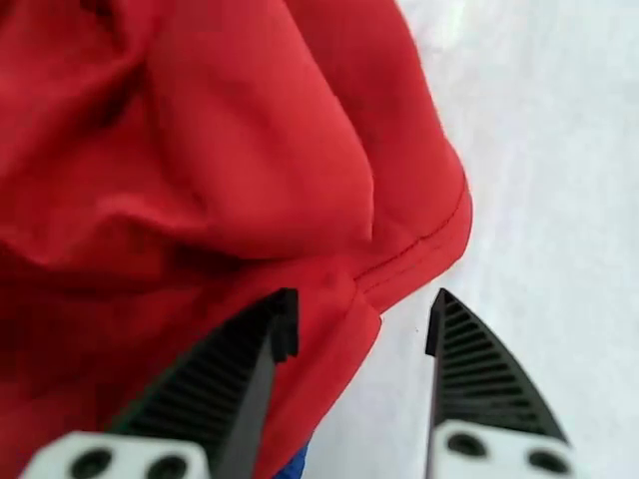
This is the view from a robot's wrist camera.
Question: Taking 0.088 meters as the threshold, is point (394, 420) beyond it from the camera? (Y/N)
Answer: Y.

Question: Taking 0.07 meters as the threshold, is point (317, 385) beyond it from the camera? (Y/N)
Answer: Y.

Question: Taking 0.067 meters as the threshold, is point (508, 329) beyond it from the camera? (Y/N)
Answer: Y.

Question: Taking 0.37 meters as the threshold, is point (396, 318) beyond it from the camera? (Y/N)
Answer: N.

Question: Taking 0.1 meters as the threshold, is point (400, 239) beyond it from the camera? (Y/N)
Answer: Y.

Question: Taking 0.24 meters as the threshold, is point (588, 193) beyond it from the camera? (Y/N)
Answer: N.

